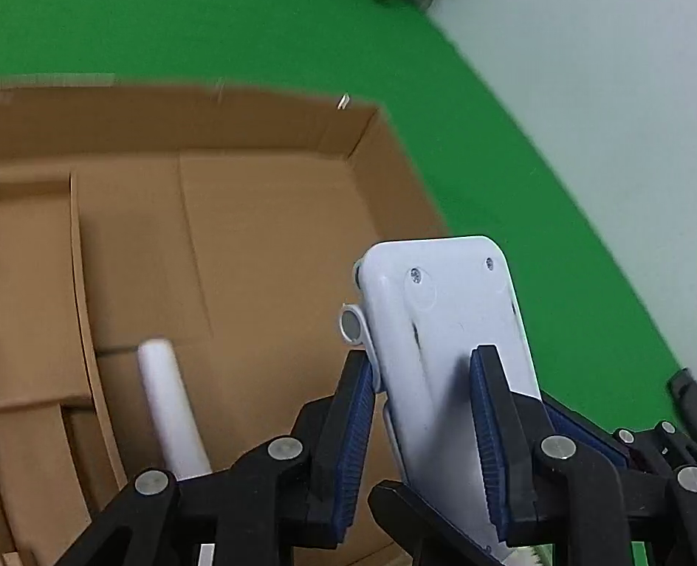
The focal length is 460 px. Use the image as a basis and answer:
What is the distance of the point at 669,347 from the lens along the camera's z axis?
0.540 metres

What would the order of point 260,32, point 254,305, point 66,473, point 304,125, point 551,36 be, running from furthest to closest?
point 551,36 → point 260,32 → point 304,125 → point 254,305 → point 66,473

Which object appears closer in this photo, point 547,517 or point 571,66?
point 547,517

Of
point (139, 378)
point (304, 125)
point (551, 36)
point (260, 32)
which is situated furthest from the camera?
point (551, 36)

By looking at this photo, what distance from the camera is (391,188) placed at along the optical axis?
1.286 feet

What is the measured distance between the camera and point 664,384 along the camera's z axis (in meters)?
0.496

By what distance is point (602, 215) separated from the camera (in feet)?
1.998

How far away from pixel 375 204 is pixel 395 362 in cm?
30.4

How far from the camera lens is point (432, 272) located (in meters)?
0.133

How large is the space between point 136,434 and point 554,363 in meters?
0.397

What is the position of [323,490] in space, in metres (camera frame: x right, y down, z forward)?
(-0.006, 0.038, 0.077)

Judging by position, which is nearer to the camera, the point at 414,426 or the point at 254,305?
the point at 414,426

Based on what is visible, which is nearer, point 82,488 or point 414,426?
point 414,426

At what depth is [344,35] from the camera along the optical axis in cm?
63.3

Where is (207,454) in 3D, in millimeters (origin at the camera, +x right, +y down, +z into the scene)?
(-94, 111, 270)

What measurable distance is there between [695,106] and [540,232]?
292mm

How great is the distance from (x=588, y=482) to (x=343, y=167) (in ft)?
1.369

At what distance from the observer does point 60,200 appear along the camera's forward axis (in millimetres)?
258

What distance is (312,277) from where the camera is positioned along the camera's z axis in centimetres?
37.2

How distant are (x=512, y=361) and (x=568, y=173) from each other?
0.625m

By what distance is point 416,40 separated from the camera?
2.411 ft

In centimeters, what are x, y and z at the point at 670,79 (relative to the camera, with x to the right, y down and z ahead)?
(44.2, -28.1, 46.7)

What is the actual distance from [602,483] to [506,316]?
82mm
